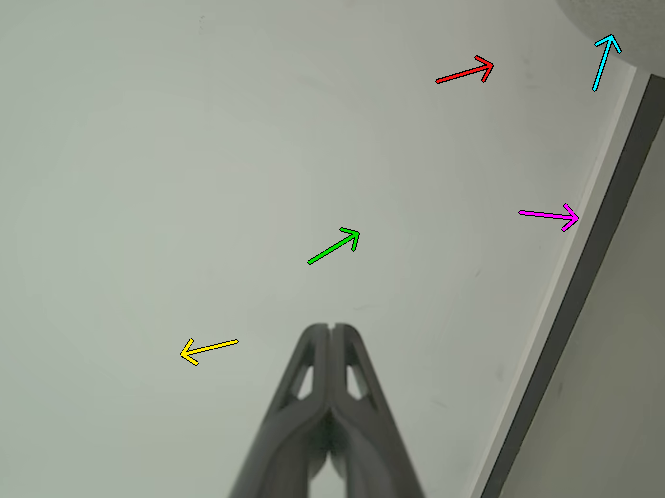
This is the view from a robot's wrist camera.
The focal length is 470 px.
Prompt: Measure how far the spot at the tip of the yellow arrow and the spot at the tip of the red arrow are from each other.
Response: 62.3 centimeters

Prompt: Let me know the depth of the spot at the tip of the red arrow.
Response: 60.3 centimeters

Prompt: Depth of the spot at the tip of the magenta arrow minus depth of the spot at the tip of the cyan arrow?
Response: 36.8 centimeters

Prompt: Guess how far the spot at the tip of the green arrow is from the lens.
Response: 68.7 centimeters

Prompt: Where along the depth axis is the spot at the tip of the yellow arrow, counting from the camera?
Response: 76.2 centimeters

